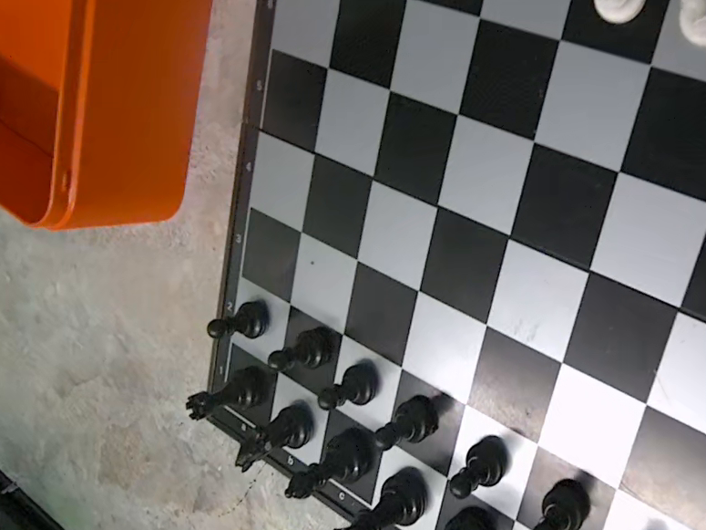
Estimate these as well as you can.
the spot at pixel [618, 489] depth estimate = 19 cm
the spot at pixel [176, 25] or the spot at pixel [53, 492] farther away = the spot at pixel [53, 492]
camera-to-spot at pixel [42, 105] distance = 42 cm
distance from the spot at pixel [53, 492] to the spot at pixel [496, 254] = 40 cm
